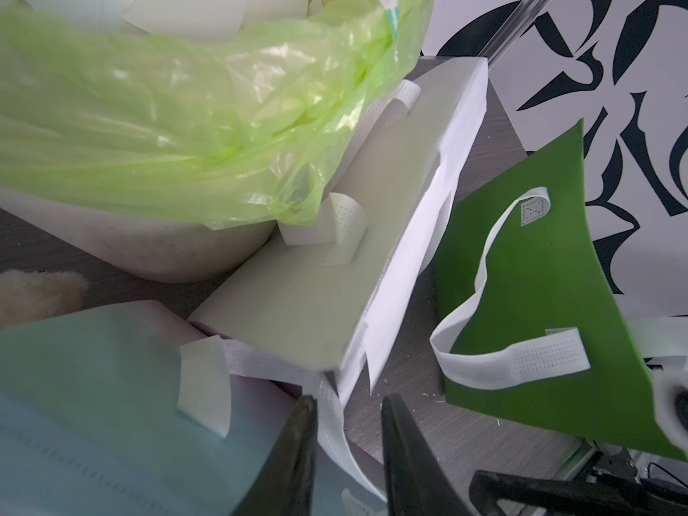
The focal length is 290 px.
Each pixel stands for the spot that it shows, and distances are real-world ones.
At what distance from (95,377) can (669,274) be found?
2.677 ft

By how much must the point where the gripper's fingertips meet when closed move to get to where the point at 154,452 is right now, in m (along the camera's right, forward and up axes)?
(-0.065, 0.004, -0.014)

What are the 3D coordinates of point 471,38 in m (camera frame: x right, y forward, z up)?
(0.289, 0.636, 0.465)

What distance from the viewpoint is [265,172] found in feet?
0.353

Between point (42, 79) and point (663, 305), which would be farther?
point (663, 305)

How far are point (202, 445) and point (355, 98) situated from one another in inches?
5.40

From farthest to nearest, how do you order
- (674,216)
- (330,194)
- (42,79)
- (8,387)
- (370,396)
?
(674,216)
(370,396)
(330,194)
(8,387)
(42,79)

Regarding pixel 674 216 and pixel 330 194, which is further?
pixel 674 216

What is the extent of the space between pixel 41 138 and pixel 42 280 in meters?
0.210

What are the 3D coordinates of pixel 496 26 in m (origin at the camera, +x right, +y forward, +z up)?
(0.347, 0.635, 0.491)

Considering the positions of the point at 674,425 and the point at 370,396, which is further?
the point at 370,396

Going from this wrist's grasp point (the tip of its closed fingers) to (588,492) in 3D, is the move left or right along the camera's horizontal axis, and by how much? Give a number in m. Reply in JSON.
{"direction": "right", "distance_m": 0.131}

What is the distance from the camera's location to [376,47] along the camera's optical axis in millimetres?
99

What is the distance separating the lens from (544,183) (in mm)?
260

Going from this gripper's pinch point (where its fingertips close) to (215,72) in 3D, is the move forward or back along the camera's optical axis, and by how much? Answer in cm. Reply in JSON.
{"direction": "back", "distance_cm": 2.8}

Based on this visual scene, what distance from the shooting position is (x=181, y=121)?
72 millimetres

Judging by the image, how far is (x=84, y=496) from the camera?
0.282 ft

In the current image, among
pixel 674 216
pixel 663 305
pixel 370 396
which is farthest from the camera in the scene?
pixel 663 305

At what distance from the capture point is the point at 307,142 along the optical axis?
0.348 feet

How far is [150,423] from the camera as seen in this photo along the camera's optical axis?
108mm

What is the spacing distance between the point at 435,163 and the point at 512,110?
29.04 inches

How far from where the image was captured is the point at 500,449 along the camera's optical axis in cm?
40.8

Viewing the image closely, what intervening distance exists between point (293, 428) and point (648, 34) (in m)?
0.777

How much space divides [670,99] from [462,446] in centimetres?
63.2

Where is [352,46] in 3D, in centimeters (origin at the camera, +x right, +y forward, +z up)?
(0.3, 9.1, 6.4)

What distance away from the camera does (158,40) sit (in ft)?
0.203

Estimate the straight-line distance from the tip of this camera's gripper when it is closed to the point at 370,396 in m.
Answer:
0.275
